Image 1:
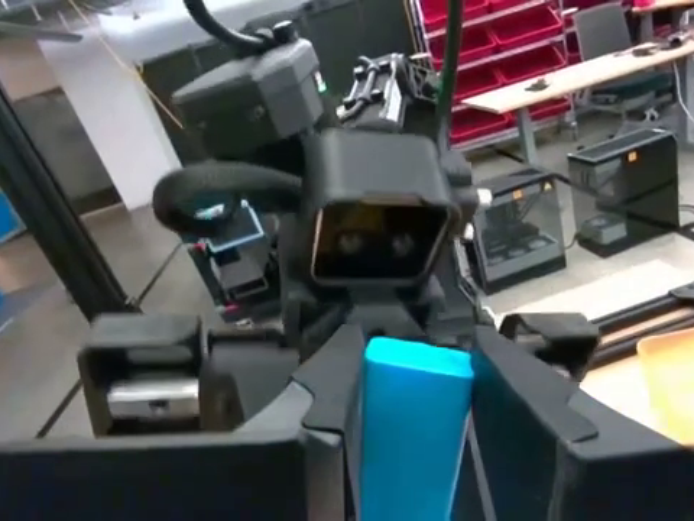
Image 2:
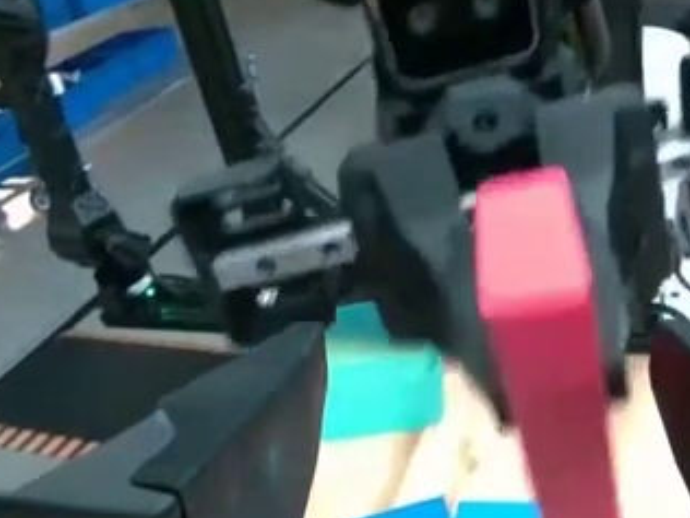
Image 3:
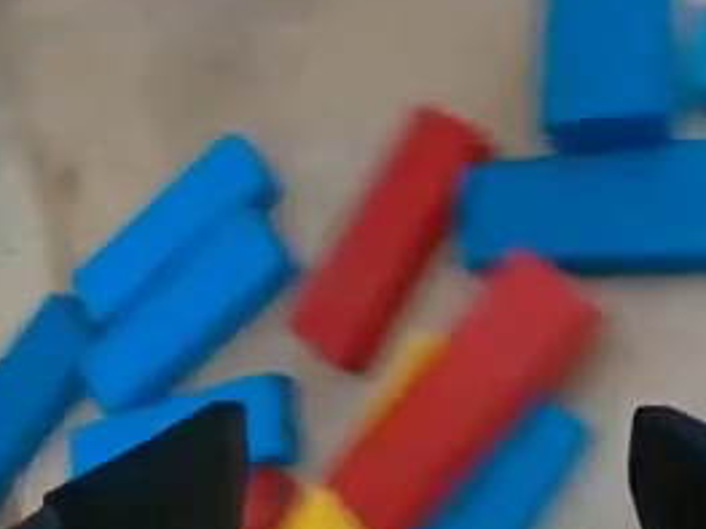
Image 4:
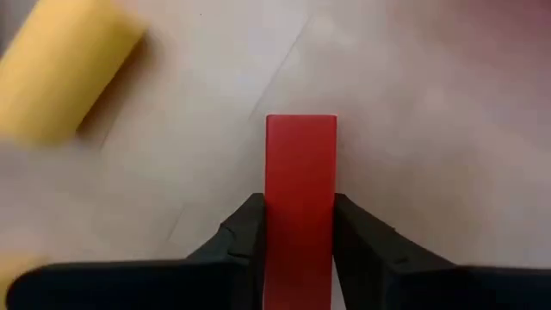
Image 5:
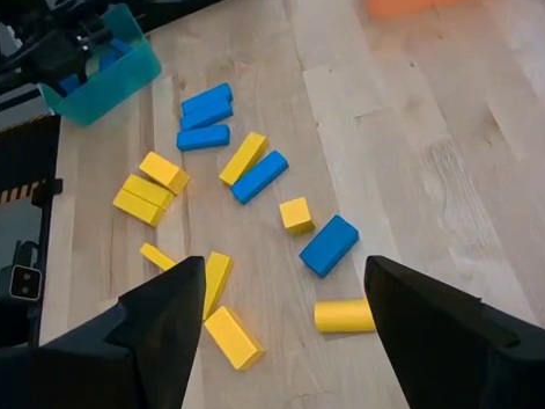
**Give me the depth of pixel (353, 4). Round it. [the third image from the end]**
Approx. 1 ft

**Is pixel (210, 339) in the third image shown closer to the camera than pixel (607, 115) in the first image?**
Yes

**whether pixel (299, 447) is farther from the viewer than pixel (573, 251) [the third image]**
Yes

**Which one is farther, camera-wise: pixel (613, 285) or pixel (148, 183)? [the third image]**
Pixel (148, 183)

